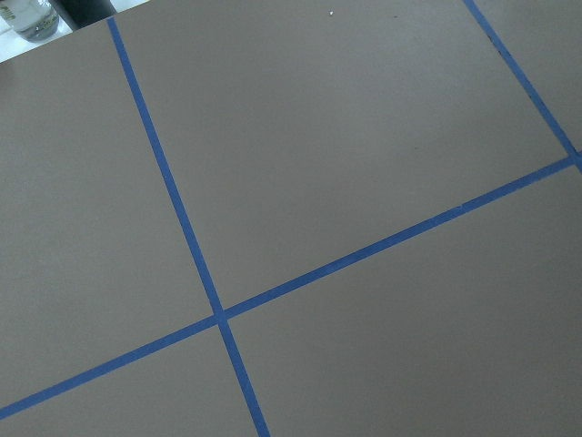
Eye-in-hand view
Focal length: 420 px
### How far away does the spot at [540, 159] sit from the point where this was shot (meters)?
approximately 0.437 m

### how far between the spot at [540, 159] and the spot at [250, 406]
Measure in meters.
approximately 0.381 m

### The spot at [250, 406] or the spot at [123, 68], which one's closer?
the spot at [250, 406]

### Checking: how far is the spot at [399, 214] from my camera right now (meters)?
approximately 0.432 m

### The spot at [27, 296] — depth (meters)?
approximately 0.437 m

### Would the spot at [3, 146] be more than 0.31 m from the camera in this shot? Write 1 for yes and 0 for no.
1

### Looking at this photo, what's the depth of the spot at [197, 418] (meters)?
approximately 0.395 m

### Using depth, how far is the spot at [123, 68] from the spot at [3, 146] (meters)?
approximately 0.164 m

